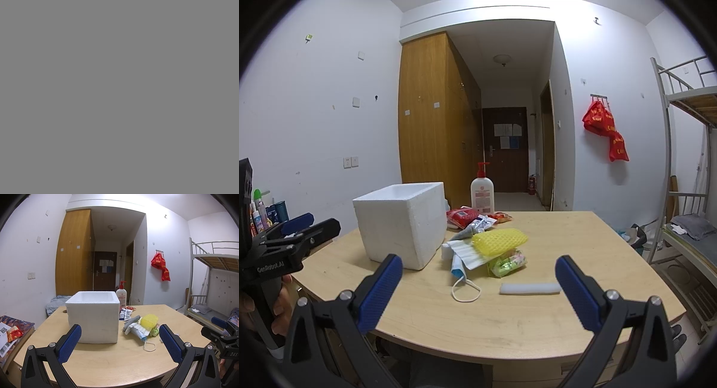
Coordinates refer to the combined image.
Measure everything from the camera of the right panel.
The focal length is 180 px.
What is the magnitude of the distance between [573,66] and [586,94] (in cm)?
33.4

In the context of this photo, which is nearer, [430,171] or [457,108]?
[430,171]

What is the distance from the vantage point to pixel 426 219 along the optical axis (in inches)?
15.30

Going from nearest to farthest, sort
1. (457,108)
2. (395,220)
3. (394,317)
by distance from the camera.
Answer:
(394,317)
(395,220)
(457,108)

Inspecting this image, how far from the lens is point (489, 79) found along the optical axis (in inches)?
127.55

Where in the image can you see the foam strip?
(529, 288)

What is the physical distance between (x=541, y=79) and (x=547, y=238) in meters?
3.124

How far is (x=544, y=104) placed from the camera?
2673 millimetres

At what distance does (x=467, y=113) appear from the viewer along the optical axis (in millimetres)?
2621

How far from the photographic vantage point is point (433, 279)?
1.114ft

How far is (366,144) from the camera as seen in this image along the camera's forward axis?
1.359 meters

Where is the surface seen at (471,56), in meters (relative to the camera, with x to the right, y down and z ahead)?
(-0.100, -2.287, 2.173)

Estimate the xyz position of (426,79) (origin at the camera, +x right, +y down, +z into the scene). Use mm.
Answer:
(-571, -1367, 1625)

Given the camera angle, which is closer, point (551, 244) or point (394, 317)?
point (394, 317)

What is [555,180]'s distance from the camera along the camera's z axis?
2.326 metres

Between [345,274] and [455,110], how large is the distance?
83.40 inches

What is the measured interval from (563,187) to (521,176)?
230.8 cm

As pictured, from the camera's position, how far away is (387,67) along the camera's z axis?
140.2 cm
